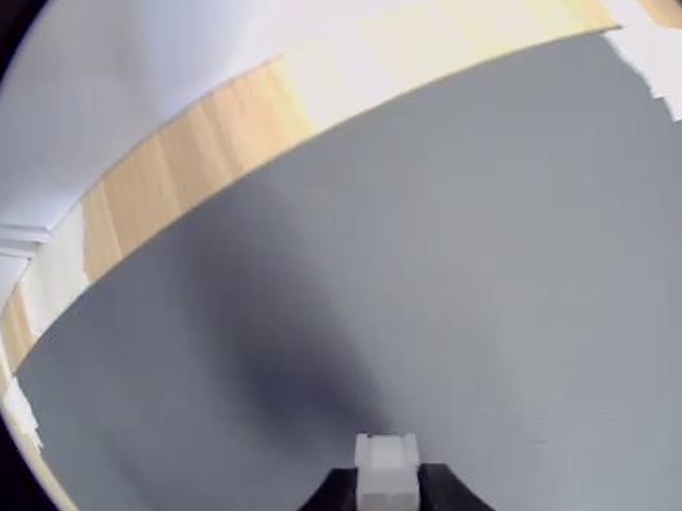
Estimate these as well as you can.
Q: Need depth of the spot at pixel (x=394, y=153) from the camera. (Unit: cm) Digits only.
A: 10.3
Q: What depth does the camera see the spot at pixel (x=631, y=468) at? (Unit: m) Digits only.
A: 0.094
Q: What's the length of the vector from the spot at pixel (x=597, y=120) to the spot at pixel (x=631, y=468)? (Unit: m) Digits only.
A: 0.127
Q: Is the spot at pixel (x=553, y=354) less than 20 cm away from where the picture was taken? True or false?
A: True.
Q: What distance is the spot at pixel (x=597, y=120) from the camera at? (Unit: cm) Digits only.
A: 10.0
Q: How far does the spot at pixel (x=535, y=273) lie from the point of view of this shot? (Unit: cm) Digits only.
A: 10.0
